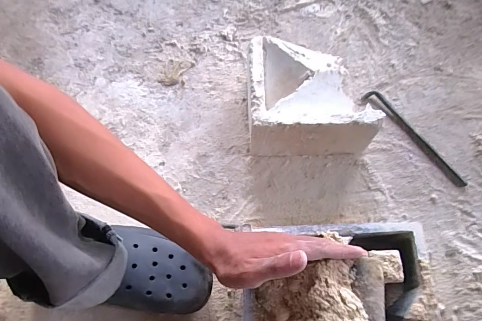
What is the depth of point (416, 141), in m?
0.59
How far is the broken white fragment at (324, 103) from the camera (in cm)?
56.8
